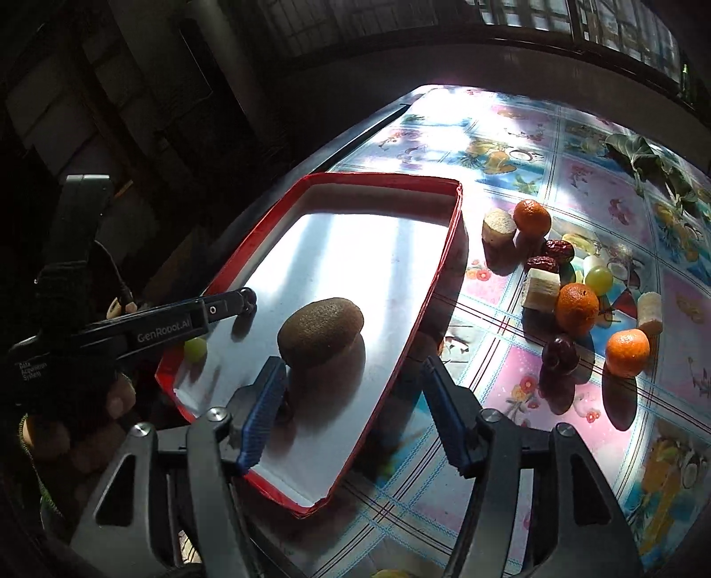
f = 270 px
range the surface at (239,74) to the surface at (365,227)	179.5 centimetres.
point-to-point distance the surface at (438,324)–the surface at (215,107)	179.5 centimetres.
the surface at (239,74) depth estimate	121.6 centimetres.
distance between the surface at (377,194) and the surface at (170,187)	179.3 centimetres.
